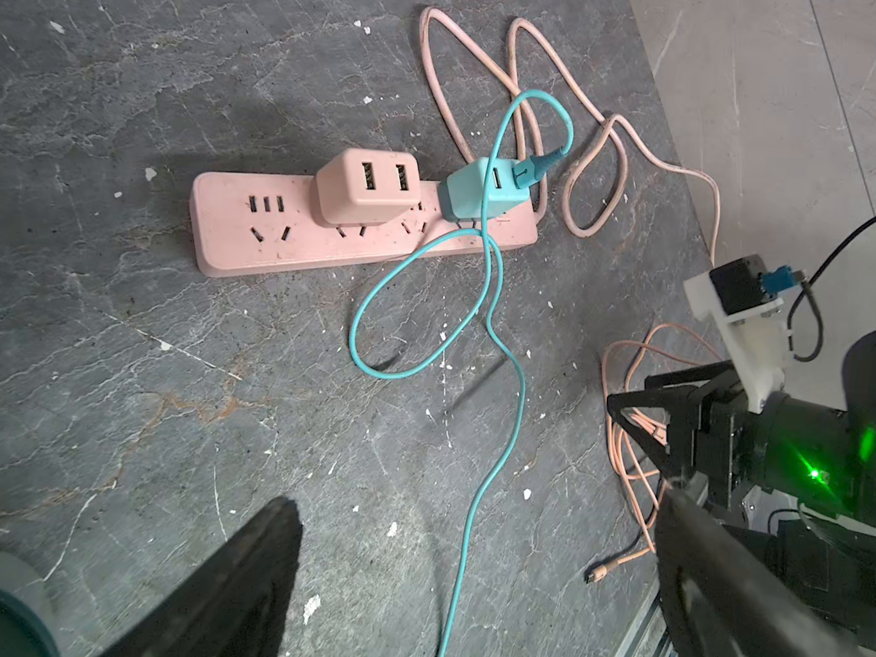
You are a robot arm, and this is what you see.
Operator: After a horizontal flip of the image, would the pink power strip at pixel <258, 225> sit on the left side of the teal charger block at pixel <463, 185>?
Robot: No
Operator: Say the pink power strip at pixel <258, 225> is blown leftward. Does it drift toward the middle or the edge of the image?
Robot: The edge
